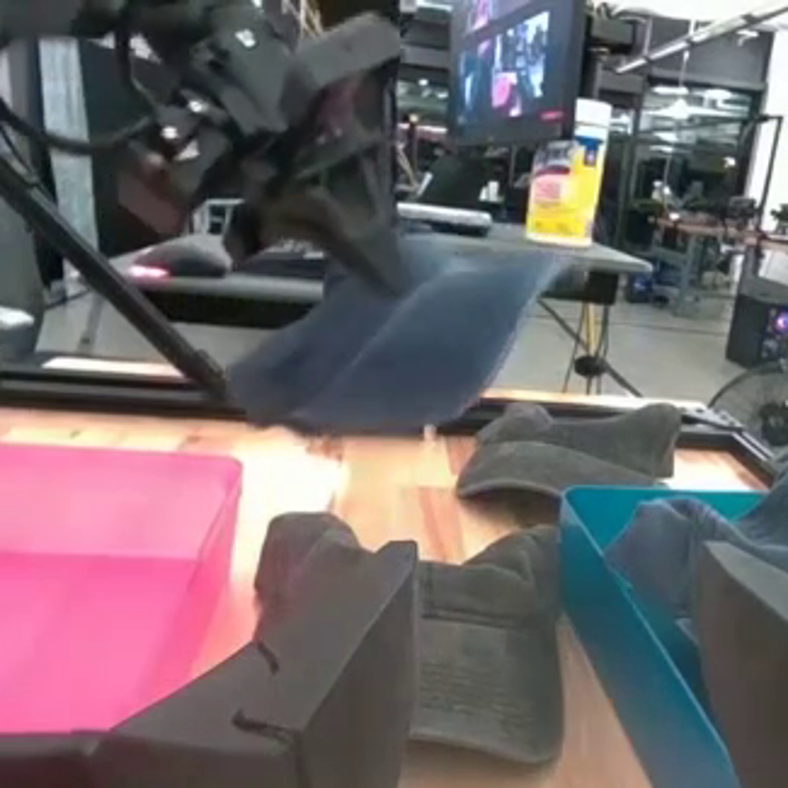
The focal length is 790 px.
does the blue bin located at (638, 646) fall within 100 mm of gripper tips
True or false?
false
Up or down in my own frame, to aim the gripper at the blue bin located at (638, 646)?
down
